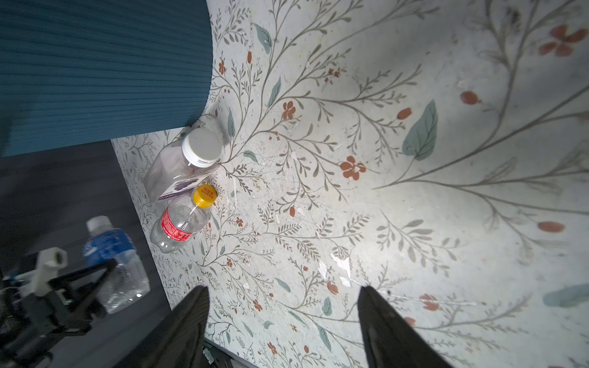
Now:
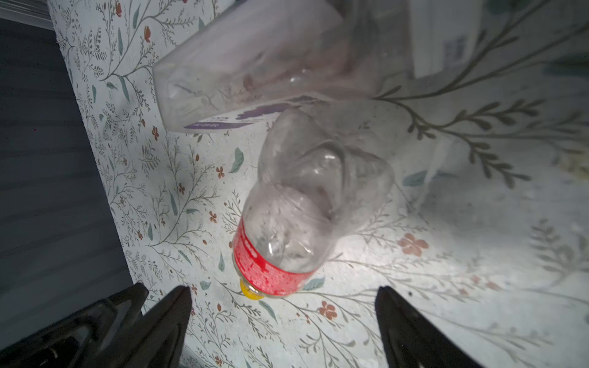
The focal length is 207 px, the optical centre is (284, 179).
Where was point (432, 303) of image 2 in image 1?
[250, 246]
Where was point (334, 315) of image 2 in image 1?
[231, 264]
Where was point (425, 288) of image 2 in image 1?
[247, 240]
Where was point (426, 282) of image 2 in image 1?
[246, 238]
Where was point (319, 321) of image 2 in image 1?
[228, 270]
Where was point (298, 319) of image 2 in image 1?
[223, 272]
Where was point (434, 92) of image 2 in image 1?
[227, 161]
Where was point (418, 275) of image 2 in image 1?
[244, 235]
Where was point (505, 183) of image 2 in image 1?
[248, 193]
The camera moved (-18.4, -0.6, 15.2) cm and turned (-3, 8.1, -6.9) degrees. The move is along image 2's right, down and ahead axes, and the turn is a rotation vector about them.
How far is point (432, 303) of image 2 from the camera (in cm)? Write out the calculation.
Same point in image 1: (250, 246)
Lens distortion: small, but non-square pixels can throw off triangulation
Depth by eye ~ 12.3 cm
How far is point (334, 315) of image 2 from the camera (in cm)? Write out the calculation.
Same point in image 1: (231, 264)
Lens distortion: small, but non-square pixels can throw off triangulation
Depth by eye ~ 16.5 cm
